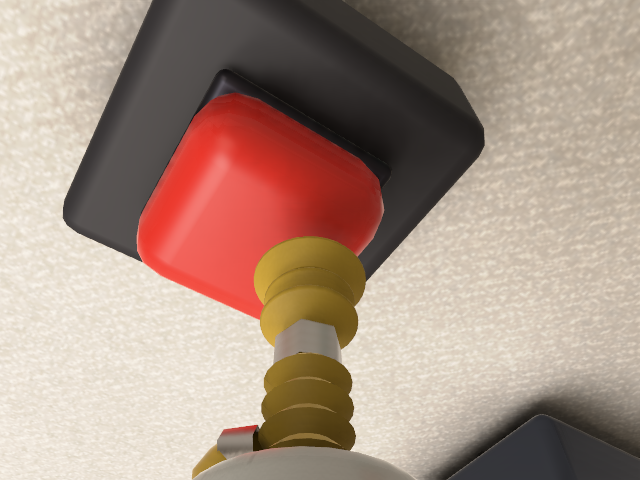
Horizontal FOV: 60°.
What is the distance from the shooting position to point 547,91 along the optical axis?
212 millimetres

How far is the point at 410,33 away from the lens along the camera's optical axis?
0.20 m

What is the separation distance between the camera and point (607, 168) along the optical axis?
23.1 centimetres

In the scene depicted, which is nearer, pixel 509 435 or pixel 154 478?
pixel 509 435

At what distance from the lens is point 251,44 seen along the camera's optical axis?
14.2 centimetres

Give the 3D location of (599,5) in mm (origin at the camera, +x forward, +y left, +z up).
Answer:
(194, -97, 81)

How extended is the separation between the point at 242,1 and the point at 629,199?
0.19 metres

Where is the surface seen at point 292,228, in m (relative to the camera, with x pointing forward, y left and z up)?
(0.139, 0.007, 0.003)

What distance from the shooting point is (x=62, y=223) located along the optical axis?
246 millimetres

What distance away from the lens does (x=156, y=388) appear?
31.1 centimetres

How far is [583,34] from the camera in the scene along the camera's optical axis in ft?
0.65

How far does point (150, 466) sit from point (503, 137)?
0.29m

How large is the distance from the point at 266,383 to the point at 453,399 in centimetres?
24.3

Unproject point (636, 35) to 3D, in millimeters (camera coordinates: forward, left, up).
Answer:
(200, -113, 73)

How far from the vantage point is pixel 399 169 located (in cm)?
16.3

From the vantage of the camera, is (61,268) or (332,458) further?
(61,268)

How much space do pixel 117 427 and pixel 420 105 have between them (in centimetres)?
27.6

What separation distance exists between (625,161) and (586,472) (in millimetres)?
160

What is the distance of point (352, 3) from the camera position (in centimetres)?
19.3

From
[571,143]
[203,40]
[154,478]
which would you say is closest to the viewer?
[203,40]

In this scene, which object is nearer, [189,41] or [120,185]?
[189,41]

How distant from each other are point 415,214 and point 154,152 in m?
0.08

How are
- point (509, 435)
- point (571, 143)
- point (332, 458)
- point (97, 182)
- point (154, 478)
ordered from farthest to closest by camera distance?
point (154, 478) → point (509, 435) → point (571, 143) → point (97, 182) → point (332, 458)
